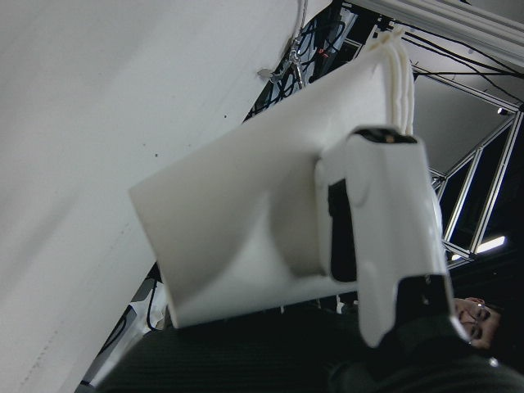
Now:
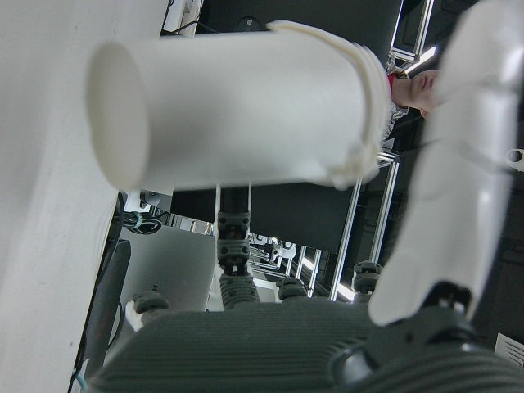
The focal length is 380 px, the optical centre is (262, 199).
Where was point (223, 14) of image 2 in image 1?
hidden
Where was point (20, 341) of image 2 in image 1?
out of view
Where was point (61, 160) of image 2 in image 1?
out of view
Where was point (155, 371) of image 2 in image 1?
on the gripper
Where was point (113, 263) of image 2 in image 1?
out of view
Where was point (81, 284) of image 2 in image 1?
out of view
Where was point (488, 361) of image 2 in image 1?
on the gripper
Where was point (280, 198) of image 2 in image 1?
out of view
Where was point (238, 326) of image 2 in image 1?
on the gripper
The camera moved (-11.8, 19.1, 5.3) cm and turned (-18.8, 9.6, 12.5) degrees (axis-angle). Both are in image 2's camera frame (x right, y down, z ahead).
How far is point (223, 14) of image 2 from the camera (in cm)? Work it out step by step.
Match in image 1: hidden, so can't triangulate
Depth by eye ≈ 64.7 cm
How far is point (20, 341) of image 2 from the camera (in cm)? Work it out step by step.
Match in image 1: out of view, so can't triangulate
Depth by eye ≈ 27.5 cm
